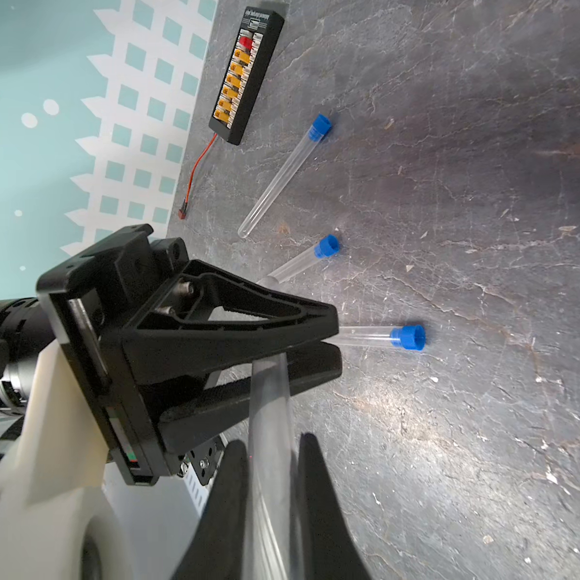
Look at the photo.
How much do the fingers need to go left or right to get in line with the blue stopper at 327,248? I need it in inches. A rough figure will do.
2 inches right
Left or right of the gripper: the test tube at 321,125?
right
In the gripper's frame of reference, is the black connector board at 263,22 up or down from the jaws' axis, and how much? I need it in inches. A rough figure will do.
7 inches up
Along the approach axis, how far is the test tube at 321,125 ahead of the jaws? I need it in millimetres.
about 276 millimetres
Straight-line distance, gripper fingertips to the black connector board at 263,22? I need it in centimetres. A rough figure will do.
about 44 centimetres
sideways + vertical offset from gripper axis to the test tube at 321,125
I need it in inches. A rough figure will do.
2 inches right; 3 inches up
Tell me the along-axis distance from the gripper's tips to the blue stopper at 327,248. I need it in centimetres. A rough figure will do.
about 21 centimetres
